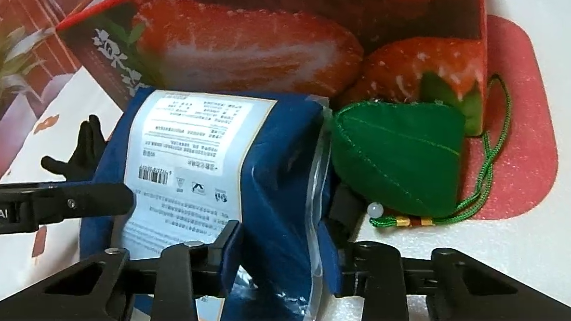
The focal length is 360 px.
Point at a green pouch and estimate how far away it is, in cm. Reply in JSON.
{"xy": [399, 153], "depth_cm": 15.3}
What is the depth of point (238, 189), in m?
0.166
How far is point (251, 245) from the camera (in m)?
0.148
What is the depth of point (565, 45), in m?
0.191
